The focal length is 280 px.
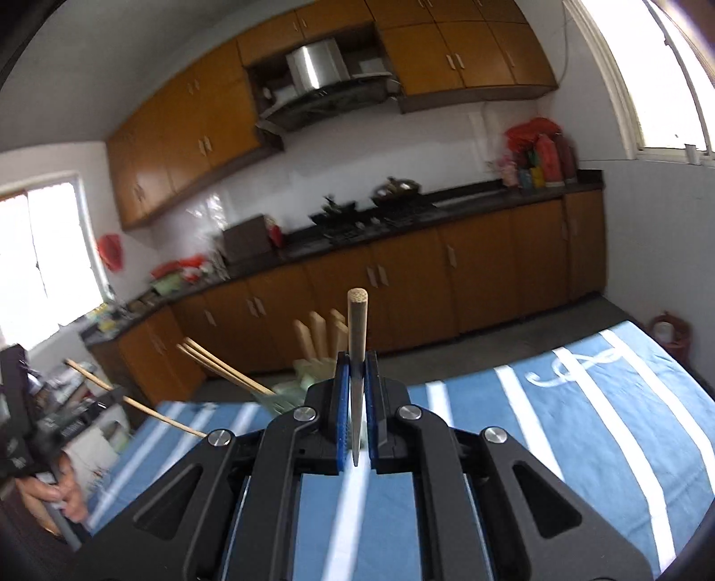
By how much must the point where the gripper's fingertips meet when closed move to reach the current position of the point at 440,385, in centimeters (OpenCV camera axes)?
(15.0, 13.5, 33.7)

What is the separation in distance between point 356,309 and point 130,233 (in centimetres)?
285.7

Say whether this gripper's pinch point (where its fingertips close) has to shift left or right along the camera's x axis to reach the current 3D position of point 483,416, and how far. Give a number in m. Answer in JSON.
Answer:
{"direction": "right", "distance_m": 0.196}

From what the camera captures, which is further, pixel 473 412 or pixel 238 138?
pixel 238 138

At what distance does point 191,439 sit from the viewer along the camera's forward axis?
1.510ft

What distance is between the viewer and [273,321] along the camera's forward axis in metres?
1.657

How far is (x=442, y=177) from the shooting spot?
5.824 feet

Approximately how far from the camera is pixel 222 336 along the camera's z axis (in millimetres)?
1757

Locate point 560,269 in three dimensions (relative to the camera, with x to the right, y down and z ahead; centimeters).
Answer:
(122.3, -12.5, 133.5)

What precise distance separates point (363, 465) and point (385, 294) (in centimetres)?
120.3

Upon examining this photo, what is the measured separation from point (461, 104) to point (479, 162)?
1.503ft

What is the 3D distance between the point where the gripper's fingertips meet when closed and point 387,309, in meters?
1.435

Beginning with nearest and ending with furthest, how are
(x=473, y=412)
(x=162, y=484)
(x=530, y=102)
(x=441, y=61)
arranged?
(x=162, y=484) < (x=473, y=412) < (x=441, y=61) < (x=530, y=102)

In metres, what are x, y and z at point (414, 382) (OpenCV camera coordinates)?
(0.304, 0.495, 1.403)

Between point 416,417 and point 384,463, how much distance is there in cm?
1.7

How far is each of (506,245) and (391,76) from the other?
1.188 m

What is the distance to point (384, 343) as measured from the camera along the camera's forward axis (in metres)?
1.640

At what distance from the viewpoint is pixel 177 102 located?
1.374 meters

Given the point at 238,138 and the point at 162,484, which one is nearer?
the point at 162,484

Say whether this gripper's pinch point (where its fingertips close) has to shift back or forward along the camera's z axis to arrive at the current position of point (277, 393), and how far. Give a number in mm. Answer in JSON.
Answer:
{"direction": "forward", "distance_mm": 214}

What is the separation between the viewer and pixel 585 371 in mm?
344

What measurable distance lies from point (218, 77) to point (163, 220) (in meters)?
1.470

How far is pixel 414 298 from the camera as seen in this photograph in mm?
1512

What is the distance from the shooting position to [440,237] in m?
1.373

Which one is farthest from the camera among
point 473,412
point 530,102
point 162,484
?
point 530,102

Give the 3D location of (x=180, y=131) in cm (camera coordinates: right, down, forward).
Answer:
(-129.6, -116.6, 146.1)
